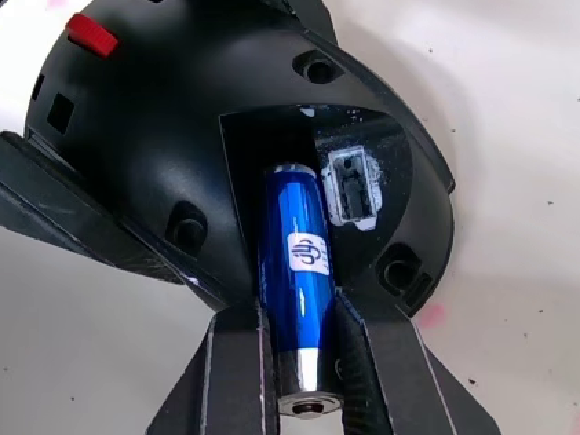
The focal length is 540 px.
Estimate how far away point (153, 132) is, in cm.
10.6
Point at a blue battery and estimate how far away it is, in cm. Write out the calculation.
Location: (292, 249)
Opposite edges: (290, 164), (302, 417)
Span in pixels = √((302 - 290)² + (417 - 164)²) = 253 px
Actual span ≈ 4.7 cm
Depth = focal length × actual span / span in pixels = 540 × 4.7 / 253 = 10.0 cm
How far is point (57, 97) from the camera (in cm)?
12.3
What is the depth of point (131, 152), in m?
0.108
